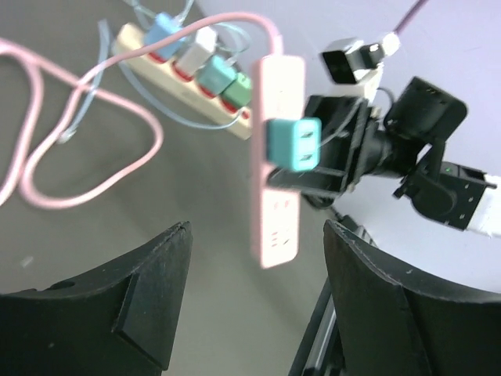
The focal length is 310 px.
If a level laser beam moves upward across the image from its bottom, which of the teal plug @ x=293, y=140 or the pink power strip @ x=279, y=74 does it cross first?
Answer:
The teal plug
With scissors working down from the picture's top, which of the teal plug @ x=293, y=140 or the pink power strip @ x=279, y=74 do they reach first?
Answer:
The pink power strip
